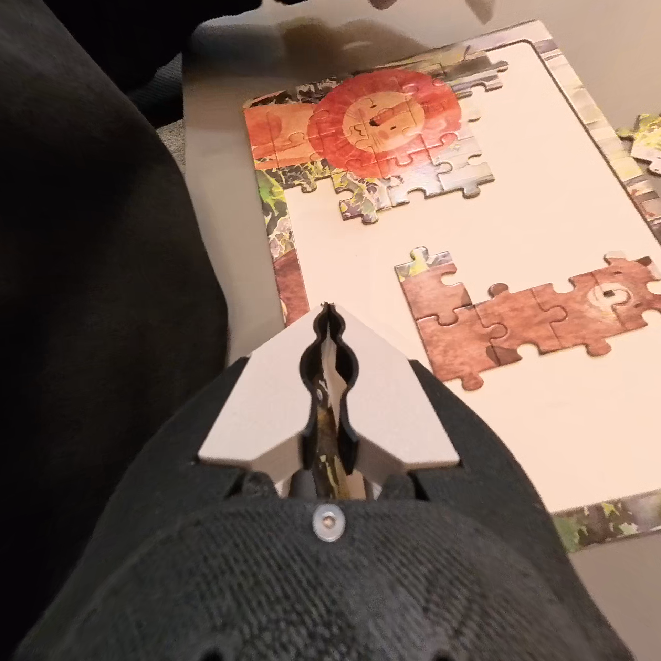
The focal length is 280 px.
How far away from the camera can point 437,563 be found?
45 mm

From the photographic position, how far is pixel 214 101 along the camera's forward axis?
20.7 centimetres

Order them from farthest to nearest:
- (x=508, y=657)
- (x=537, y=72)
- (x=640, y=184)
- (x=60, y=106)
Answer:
(x=537, y=72)
(x=640, y=184)
(x=60, y=106)
(x=508, y=657)

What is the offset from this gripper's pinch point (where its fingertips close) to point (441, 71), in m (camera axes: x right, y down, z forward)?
(0.077, -0.165, 0.039)

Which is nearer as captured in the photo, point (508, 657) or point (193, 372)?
point (508, 657)

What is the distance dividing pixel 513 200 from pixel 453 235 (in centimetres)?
4.1

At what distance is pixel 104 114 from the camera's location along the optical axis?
5.65 inches

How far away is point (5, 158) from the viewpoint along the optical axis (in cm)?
10.8

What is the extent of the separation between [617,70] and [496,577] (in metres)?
0.290

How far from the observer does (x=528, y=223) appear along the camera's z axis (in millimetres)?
157

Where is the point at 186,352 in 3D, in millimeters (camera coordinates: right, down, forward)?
(-76, 12, 146)

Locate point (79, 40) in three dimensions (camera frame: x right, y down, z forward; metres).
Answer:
(-0.168, -0.194, 0.185)

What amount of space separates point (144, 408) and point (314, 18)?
306 millimetres

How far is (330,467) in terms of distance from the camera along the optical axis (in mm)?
135

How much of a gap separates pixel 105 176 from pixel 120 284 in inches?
2.48

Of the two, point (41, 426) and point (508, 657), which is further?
point (41, 426)

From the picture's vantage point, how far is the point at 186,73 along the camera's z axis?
0.218 meters

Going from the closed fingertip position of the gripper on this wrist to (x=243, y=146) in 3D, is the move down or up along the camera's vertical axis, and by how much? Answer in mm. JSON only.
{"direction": "up", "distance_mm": 114}

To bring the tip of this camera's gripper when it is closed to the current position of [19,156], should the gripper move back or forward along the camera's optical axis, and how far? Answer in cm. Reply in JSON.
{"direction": "back", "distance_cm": 4.0}

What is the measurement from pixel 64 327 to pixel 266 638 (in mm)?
131

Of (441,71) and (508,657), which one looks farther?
(441,71)

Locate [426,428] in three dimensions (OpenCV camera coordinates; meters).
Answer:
(0.025, 0.025, 0.072)

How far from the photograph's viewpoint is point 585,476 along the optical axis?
12.3cm

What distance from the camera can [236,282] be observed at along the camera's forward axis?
0.166 metres

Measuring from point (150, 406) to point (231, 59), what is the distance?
262mm

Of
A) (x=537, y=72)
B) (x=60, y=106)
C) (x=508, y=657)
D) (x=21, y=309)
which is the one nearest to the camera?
(x=508, y=657)

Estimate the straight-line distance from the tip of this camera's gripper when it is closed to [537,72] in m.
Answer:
0.209
